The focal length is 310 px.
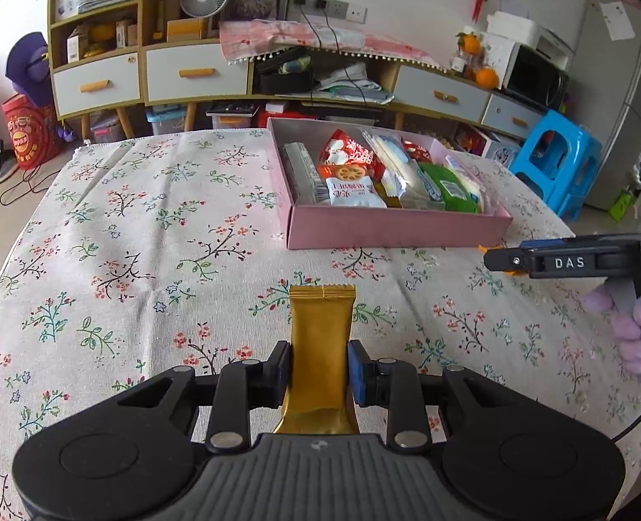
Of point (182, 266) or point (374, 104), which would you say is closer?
point (182, 266)

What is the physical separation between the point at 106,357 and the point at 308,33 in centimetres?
111.2

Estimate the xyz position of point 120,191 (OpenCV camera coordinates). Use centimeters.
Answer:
(-22.0, -7.9, 29.0)

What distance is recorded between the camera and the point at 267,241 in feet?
0.874

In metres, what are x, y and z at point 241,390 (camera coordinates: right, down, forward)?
(-0.022, 0.036, 0.080)

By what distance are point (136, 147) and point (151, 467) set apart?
437mm

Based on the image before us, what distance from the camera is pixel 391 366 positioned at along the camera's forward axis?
98 millimetres

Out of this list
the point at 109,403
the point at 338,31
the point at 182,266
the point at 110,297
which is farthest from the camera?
the point at 338,31

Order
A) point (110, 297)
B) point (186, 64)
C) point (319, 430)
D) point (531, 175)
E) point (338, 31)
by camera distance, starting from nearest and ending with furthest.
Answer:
point (319, 430)
point (110, 297)
point (186, 64)
point (338, 31)
point (531, 175)

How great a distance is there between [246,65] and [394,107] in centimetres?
57.7

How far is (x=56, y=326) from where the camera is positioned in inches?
6.67

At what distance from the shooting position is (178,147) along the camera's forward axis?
1.189 feet

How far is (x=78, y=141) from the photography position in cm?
95.7

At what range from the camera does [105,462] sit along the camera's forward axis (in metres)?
0.041

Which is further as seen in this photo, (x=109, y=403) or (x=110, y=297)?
(x=110, y=297)

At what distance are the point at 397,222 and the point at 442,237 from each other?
0.208 feet

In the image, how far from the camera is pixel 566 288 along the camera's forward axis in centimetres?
30.0

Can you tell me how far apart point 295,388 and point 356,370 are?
0.032 m

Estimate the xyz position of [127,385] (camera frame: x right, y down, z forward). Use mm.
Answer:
(-121, 77, 157)

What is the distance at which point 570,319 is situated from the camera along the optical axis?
0.858 feet

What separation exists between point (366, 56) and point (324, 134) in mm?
844

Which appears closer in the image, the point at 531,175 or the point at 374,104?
the point at 374,104

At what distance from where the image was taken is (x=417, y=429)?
0.061 meters
